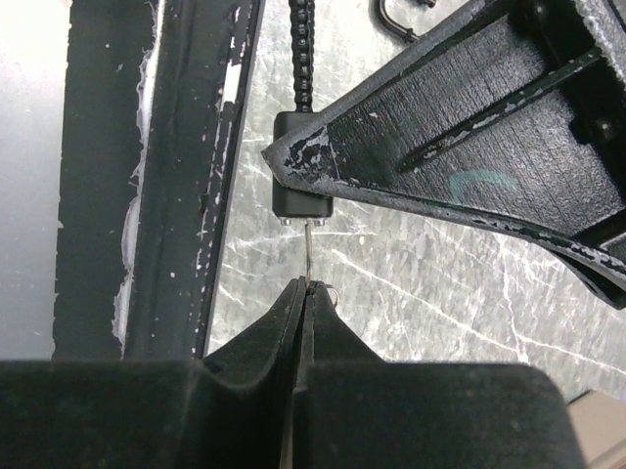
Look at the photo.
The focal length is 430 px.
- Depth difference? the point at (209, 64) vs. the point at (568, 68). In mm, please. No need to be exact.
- about 231 millimetres
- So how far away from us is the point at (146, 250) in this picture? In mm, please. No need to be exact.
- about 348 millimetres
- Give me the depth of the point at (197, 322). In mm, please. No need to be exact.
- about 386 millimetres
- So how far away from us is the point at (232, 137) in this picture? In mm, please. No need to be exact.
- about 346 millimetres
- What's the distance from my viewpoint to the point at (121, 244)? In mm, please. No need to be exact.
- about 337 millimetres
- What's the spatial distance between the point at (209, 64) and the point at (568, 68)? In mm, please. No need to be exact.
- about 283 millimetres
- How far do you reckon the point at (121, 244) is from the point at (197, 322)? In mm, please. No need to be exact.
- about 98 millimetres
